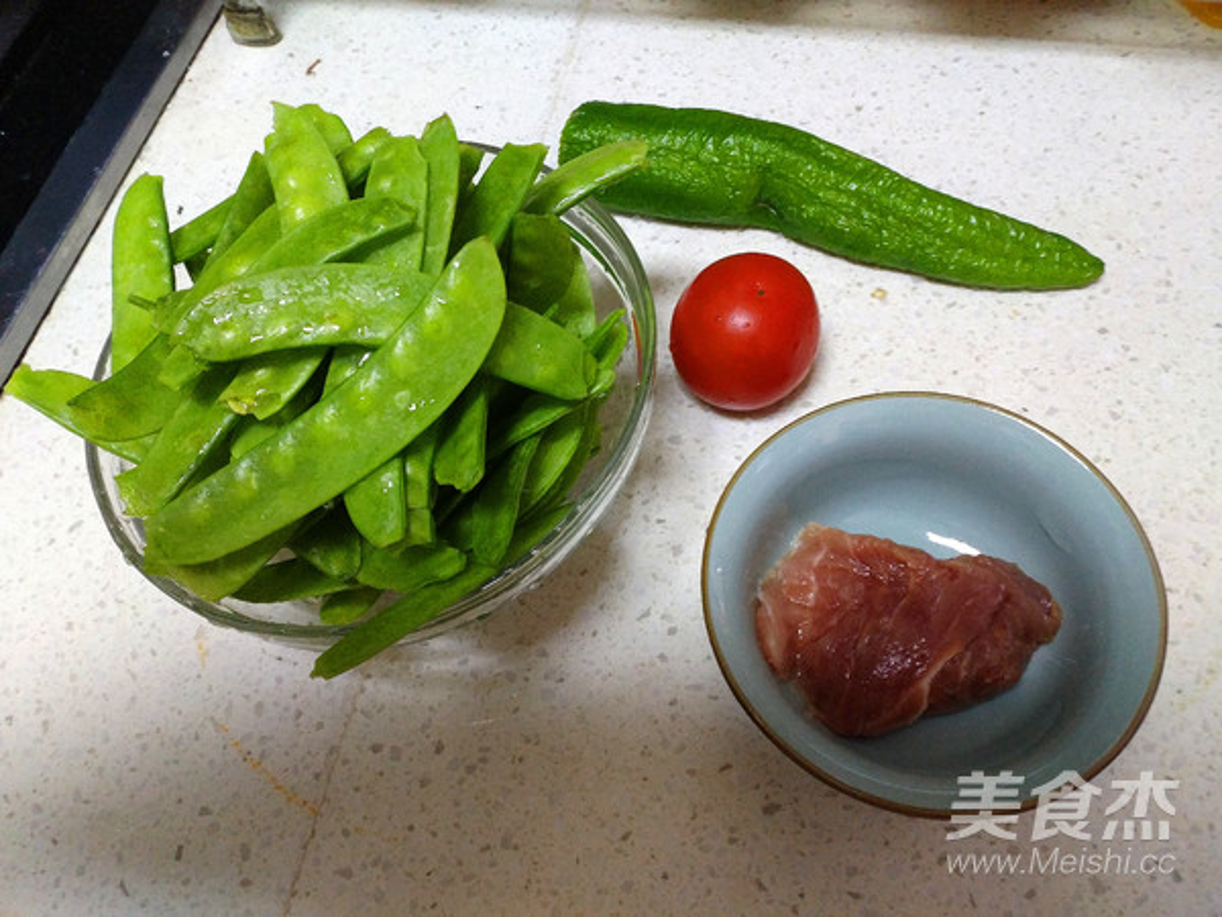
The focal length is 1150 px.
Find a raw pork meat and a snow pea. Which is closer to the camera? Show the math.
Raw pork meat: pixel (895, 626), depth ≈ 30.5 cm
Snow pea: pixel (345, 422), depth ≈ 25.7 cm
Depths: 25.7 < 30.5
Closer: snow pea
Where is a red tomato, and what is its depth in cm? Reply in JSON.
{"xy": [746, 331], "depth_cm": 33.2}
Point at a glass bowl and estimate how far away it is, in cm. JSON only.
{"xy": [530, 567], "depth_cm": 28.5}
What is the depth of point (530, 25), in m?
0.468
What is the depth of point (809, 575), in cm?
30.8
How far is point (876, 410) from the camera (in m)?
0.316
